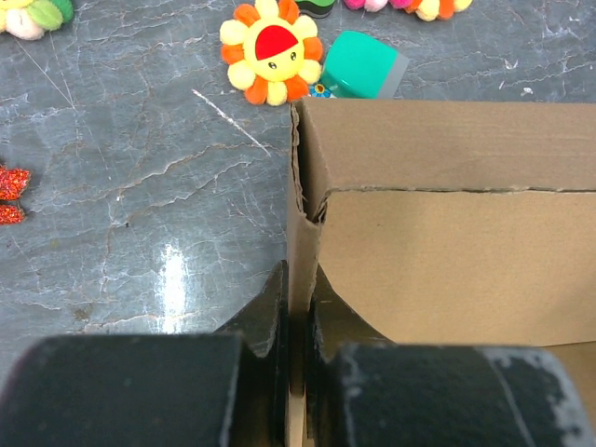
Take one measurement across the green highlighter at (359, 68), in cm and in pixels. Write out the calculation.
Actual size ≈ 5.1 cm
Endpoints: (327, 54), (397, 86)
Apparent size = √((397 - 327)² + (86 - 54)²) = 77 px
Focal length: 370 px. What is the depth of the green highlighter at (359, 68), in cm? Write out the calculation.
Depth = focal length · actual size / apparent size = 370 · 5.1 / 77 = 24.5 cm
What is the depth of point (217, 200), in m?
0.243
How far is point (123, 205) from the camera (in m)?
0.234
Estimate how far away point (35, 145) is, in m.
0.228
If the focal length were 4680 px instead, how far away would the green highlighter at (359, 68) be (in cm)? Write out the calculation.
Depth = focal length · actual size / apparent size = 4680 · 5.1 / 77 = 310.0 cm
